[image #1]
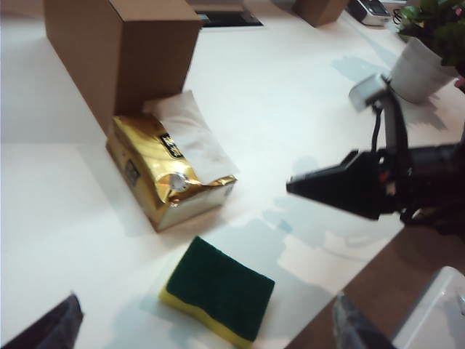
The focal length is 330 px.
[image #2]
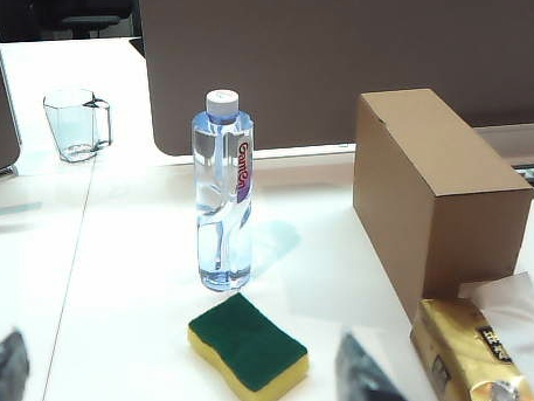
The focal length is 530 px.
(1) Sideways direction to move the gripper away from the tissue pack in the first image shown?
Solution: right
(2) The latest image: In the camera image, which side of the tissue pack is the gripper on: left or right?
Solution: left
